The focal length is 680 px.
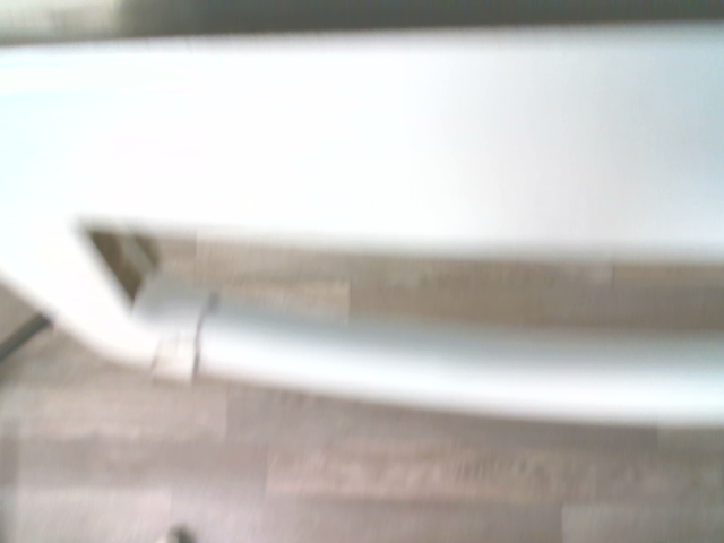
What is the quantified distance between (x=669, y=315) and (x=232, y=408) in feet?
1.974

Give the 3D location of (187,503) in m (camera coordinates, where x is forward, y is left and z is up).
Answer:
(0.926, 0.236, -0.320)

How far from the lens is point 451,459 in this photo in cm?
90.8

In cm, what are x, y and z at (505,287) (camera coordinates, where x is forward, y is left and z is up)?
(95.1, -19.6, -3.2)

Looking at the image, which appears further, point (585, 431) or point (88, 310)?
point (585, 431)

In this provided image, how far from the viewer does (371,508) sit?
0.911 m

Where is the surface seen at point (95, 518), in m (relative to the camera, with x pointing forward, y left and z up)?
(0.932, 0.360, -0.342)

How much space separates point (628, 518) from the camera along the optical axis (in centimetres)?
89.1

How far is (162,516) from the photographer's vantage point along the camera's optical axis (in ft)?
3.039

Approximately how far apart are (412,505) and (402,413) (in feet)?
0.390

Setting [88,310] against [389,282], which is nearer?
[88,310]

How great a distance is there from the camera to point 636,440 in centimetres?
89.6

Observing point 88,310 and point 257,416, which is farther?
point 257,416

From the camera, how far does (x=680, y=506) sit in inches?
34.92

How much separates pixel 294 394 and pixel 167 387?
17.3cm

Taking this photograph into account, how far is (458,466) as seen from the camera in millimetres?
907

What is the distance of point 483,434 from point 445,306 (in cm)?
17.9

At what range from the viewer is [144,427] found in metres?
0.935

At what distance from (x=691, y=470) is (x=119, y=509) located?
753 mm

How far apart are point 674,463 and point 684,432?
0.041 metres

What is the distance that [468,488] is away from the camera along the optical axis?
90.5 cm
